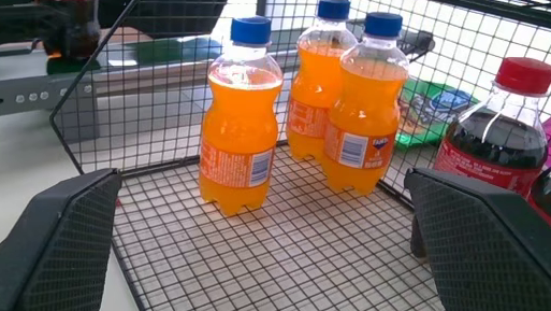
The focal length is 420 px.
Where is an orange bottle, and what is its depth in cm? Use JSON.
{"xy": [363, 117], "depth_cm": 35.6}
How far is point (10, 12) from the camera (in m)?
0.37
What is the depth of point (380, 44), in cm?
34.4
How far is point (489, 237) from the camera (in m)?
0.07
